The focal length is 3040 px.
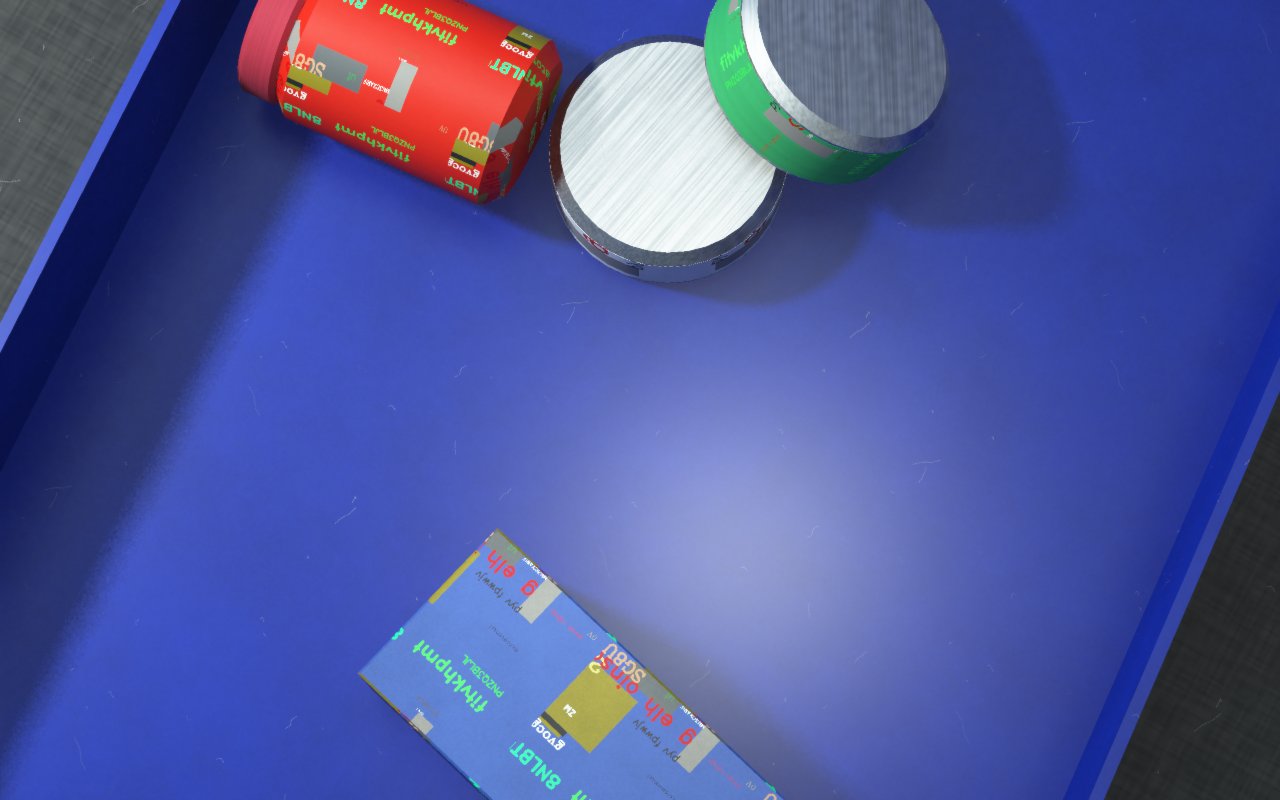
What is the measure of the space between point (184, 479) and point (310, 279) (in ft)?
0.28

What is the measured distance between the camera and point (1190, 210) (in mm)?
1106

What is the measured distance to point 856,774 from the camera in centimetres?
106.7

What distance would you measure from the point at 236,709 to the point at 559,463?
144 millimetres

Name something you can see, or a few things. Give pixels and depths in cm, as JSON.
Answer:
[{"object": "can", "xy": [657, 165], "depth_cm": 107.2}]

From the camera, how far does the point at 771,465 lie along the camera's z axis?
42.82 inches

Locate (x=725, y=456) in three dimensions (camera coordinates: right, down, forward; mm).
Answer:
(31, 20, 1088)

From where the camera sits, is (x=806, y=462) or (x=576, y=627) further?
(x=806, y=462)

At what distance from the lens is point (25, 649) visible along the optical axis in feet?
3.52

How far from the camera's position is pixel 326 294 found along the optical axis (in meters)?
1.10

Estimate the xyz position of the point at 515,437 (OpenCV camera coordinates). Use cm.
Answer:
(-4.5, 1.3, 108.9)

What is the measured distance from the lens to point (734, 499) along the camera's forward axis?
108.5cm

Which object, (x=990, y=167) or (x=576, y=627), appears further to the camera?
(x=990, y=167)

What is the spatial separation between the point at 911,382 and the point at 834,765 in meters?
0.14

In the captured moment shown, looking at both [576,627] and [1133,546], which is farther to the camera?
[1133,546]

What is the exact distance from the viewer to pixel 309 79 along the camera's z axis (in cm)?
105.6

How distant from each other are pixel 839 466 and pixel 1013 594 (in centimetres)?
7.7

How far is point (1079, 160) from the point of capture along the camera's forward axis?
1109mm
